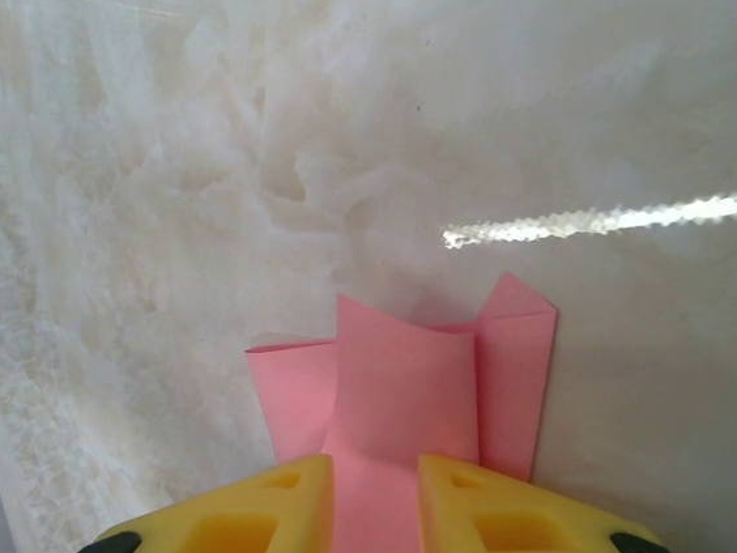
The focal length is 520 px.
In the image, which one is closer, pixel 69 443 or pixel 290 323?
pixel 290 323

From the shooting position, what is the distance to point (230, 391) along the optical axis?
14.4cm

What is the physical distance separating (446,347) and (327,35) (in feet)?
0.191

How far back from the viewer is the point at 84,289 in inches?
8.11

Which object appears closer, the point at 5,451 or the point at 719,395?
the point at 719,395

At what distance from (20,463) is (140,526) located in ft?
1.395

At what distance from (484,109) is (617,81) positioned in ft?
0.060

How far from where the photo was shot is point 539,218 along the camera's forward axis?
0.073 meters

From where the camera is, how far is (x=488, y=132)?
75 millimetres

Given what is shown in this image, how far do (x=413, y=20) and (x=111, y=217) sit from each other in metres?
0.133

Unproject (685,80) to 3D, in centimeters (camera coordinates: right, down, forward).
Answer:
(3.6, -2.2, 5.7)

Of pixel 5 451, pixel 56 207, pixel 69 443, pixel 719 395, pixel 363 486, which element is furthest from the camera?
pixel 5 451

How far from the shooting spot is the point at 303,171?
103mm

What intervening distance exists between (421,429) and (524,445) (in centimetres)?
1.8

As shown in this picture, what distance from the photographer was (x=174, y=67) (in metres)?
0.126

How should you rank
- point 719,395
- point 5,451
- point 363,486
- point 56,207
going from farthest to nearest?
1. point 5,451
2. point 56,207
3. point 363,486
4. point 719,395

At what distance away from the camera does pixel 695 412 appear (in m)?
0.064

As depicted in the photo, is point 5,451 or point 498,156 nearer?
point 498,156

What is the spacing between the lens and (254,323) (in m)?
0.128

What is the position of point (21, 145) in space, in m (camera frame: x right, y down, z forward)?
(-0.148, -0.056, 0.220)

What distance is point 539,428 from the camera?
80mm

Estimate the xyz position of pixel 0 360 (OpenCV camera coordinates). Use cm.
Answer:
(-25.7, 5.8, 35.7)

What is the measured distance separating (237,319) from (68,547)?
0.323 metres
